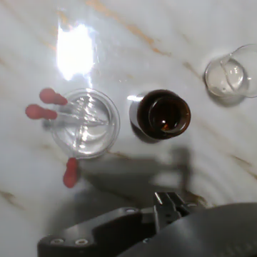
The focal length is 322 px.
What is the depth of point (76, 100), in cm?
41.4
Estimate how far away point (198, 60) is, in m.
0.424
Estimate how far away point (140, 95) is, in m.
0.415
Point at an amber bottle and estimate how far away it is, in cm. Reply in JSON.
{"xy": [163, 113], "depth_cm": 32.7}
